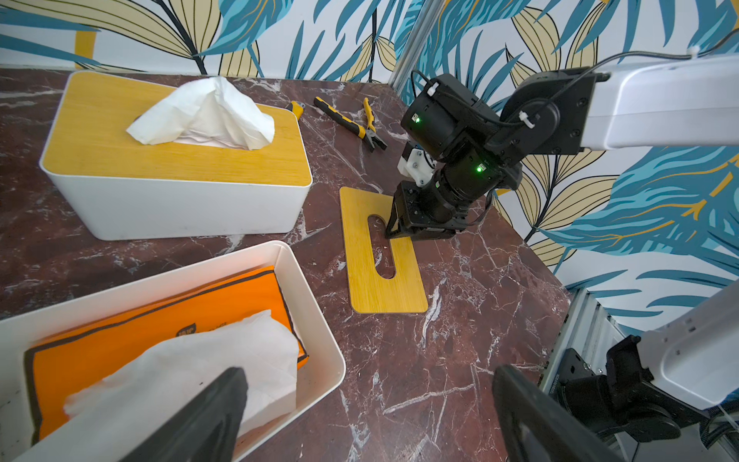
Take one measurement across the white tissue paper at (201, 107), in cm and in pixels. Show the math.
Physical span ~ 6.4 cm
Opposite edges: (200, 144), (203, 78)
Span in pixels = sqrt((203 - 200)**2 + (144 - 78)**2) = 66 px
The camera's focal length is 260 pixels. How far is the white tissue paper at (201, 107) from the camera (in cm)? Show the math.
Distance = focal length * physical span / span in pixels = 260 * 6.4 / 66 = 25.2 cm
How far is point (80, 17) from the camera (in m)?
0.345
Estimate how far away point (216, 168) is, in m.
0.253
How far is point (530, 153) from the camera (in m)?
0.238
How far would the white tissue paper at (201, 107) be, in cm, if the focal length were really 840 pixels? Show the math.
Distance = focal length * physical span / span in pixels = 840 * 6.4 / 66 = 81.5 cm
